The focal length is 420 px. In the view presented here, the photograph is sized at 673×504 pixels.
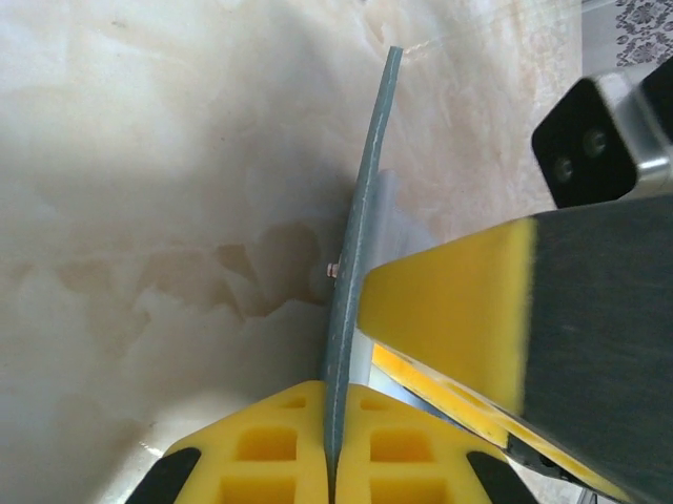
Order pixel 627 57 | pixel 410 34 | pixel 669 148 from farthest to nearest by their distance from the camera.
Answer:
pixel 627 57 → pixel 410 34 → pixel 669 148

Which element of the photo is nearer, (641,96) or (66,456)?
(66,456)

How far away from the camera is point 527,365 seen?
6.5 cm

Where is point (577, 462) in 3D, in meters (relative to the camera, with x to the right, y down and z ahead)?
(0.037, 0.031, 0.062)

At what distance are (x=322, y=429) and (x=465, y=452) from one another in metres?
0.02

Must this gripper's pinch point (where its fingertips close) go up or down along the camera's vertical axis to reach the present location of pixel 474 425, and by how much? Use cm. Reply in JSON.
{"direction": "down", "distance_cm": 1.9}

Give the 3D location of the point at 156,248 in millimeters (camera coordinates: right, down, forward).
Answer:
(-39, -2, 93)

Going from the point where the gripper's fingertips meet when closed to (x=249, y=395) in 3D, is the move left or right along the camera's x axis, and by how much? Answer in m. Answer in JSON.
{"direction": "left", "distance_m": 0.023}

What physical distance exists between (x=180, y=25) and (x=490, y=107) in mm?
229

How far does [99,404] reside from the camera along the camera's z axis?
8.3 centimetres

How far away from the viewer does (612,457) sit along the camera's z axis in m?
0.06

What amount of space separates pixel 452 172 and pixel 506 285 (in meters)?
0.17

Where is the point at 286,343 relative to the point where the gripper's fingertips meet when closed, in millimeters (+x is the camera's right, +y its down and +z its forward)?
(-14, -8, 31)

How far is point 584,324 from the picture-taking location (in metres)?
0.06

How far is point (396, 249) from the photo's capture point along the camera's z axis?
0.14m

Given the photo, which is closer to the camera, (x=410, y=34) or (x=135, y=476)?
(x=135, y=476)

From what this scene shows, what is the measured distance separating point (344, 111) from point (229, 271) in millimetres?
75

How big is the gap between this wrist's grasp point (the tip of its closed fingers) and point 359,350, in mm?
35

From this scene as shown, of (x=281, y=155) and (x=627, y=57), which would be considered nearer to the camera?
(x=281, y=155)

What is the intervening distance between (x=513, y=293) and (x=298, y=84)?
3.75 inches

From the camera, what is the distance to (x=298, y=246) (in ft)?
0.42

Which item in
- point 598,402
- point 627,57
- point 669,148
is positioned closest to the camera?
point 598,402

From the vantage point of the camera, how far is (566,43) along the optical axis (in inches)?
19.53

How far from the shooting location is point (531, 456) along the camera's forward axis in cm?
12.5

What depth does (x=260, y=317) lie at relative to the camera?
117mm

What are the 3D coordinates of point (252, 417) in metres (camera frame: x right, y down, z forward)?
(-0.014, 0.029, 0.074)
